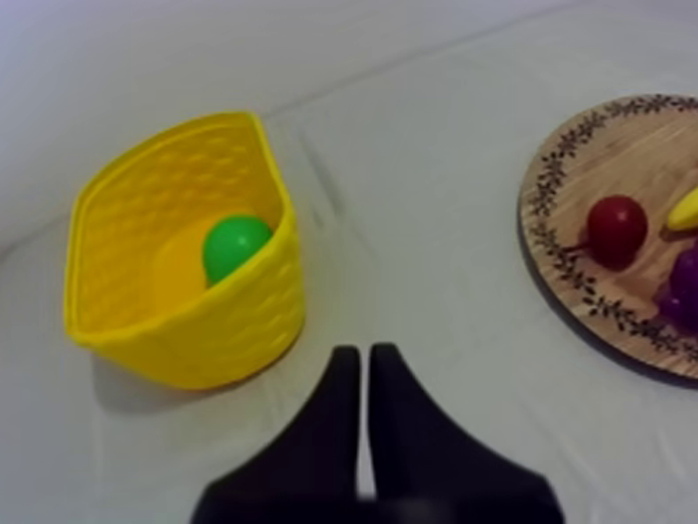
- the pear at (x=233, y=247) depth: 436 millimetres
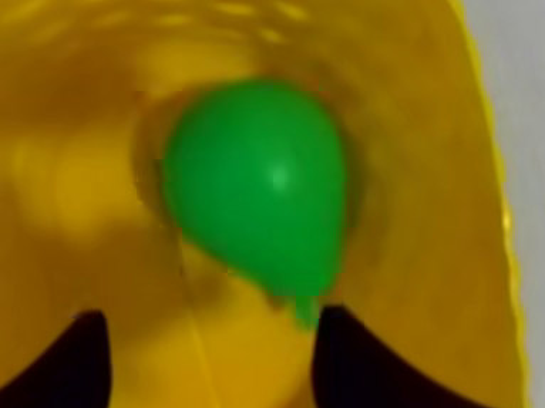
- the pear at (x=256, y=182) depth: 184 millimetres
